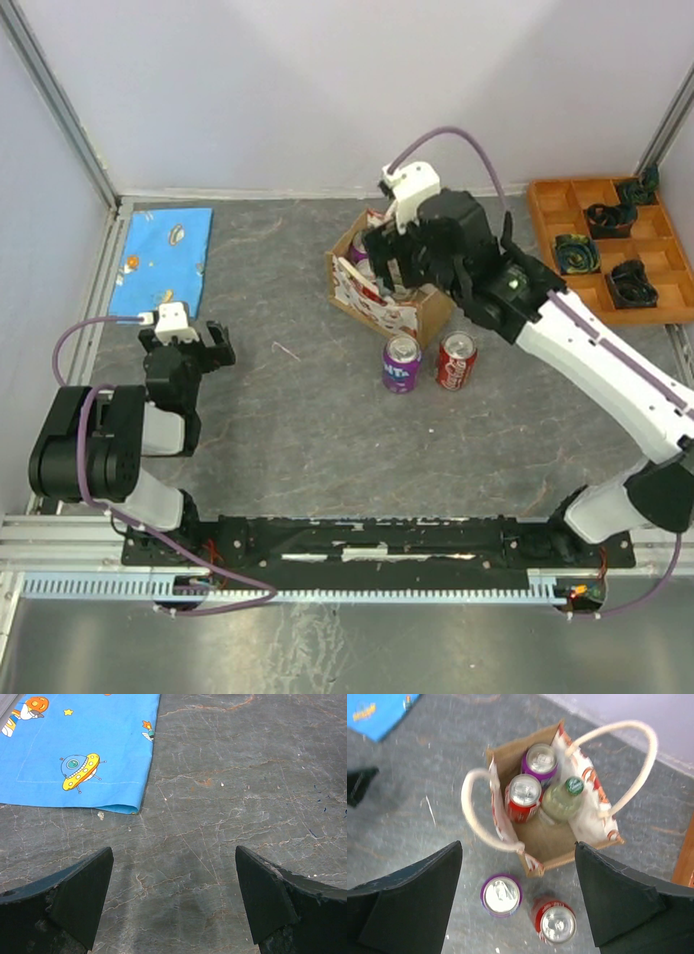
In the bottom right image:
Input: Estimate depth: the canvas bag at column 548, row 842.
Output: 448 mm
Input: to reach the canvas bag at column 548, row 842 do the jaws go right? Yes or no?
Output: yes
